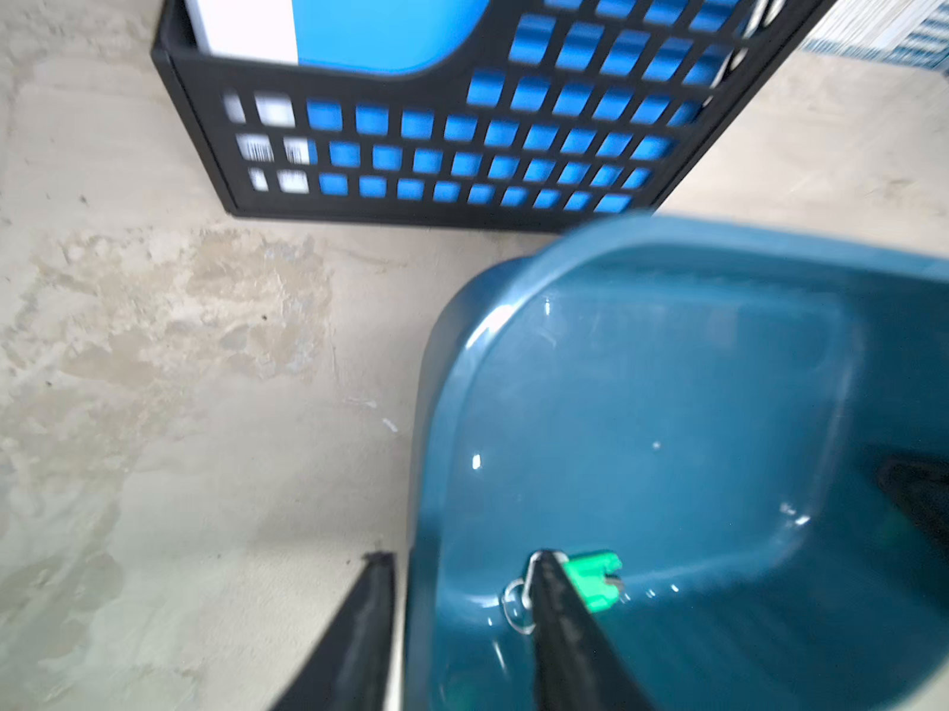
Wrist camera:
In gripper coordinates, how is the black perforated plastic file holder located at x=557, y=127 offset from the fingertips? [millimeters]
44 mm right, then 89 mm up, then 153 mm forward.
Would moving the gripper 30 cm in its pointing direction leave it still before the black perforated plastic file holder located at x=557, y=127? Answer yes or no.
No.
